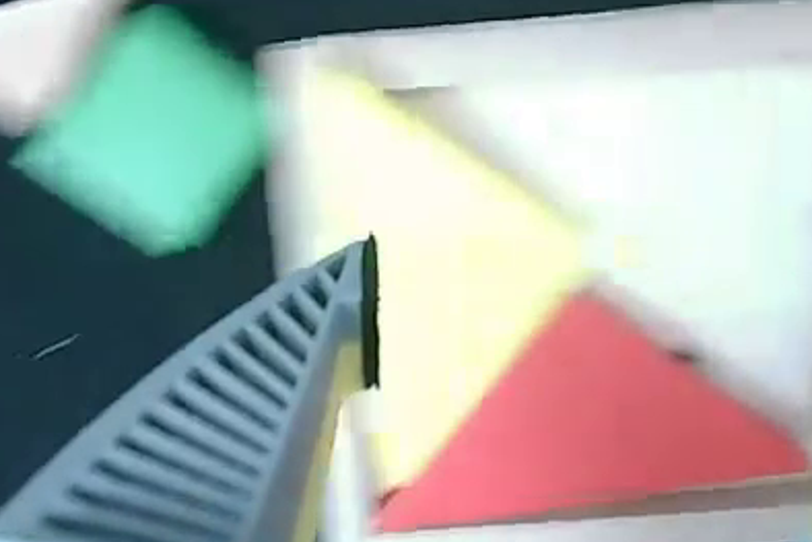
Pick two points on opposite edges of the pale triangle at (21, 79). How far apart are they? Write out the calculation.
Physical size ~ 2.6 cm
Opposite edges: (1, 5), (34, 126)
Apparent size = sqrt((34 - 1)**2 + (126 - 5)**2) = 125 px
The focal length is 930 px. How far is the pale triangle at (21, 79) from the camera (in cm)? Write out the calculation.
Depth = focal length * physical size / apparent size = 930 * 2.6 / 125 = 19.3 cm
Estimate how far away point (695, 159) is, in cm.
20.1
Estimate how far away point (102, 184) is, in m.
0.200
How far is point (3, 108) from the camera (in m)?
0.198
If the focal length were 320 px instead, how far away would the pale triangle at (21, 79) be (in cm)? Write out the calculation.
Depth = focal length * physical size / apparent size = 320 * 2.6 / 125 = 6.7 cm
